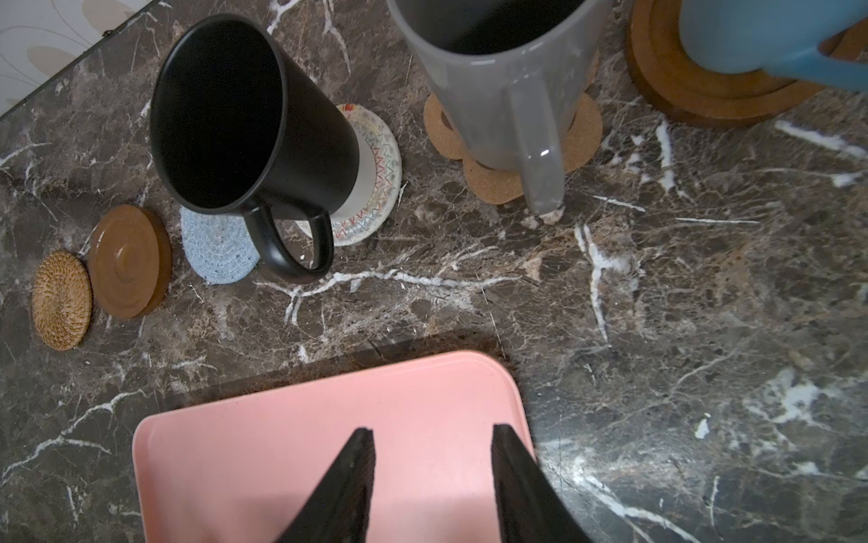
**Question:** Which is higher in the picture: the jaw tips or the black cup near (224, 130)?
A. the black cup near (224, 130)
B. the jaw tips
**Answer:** A

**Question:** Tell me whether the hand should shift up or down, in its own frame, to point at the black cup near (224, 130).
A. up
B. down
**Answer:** A

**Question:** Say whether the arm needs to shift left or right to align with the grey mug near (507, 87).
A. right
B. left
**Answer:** A

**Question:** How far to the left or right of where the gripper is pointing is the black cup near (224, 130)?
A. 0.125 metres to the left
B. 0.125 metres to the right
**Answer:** A

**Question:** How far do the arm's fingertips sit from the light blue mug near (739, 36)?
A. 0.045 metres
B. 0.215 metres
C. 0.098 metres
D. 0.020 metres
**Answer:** B

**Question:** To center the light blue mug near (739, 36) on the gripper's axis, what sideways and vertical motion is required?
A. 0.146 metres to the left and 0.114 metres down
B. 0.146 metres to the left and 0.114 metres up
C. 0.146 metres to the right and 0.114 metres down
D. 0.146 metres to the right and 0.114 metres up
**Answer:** D

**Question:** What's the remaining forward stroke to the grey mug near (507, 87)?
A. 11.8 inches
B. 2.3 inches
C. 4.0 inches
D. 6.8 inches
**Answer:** B

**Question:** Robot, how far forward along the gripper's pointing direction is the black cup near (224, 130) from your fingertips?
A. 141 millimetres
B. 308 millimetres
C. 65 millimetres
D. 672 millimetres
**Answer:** A

